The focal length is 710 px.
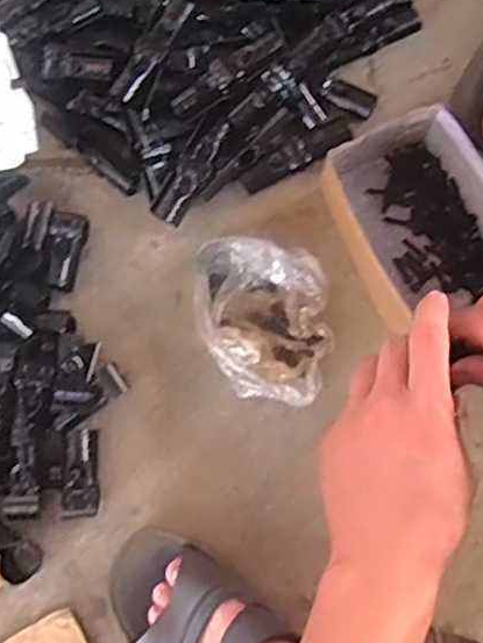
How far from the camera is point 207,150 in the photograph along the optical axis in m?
0.747

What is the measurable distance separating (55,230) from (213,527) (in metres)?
0.342

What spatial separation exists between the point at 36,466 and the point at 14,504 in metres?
0.038

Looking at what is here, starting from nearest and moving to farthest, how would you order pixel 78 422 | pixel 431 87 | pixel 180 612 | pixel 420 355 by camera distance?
1. pixel 420 355
2. pixel 180 612
3. pixel 78 422
4. pixel 431 87

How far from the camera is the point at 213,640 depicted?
636 mm

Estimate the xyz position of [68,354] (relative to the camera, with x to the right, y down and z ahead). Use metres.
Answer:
(-0.169, 0.031, 0.707)

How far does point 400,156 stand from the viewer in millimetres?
759

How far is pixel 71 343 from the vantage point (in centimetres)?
72.6

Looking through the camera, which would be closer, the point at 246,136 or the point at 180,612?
the point at 180,612

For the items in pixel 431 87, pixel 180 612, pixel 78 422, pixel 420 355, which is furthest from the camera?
pixel 431 87

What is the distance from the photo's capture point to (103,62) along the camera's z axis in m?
0.768

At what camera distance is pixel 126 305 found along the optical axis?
0.756 meters

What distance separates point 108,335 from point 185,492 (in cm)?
17.8

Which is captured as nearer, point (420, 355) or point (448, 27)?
point (420, 355)

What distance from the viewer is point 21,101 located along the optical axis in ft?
2.047

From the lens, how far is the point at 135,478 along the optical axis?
2.362 ft

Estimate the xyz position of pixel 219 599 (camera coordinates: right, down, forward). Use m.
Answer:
(-0.019, 0.245, 0.651)

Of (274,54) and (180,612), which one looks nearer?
(180,612)

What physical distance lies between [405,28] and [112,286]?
0.438 meters

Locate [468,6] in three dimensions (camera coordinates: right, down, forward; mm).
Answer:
(267, -371, 808)

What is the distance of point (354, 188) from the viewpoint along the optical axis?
775 millimetres

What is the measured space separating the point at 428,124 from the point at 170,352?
0.351 meters

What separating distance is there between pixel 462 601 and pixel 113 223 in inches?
20.02
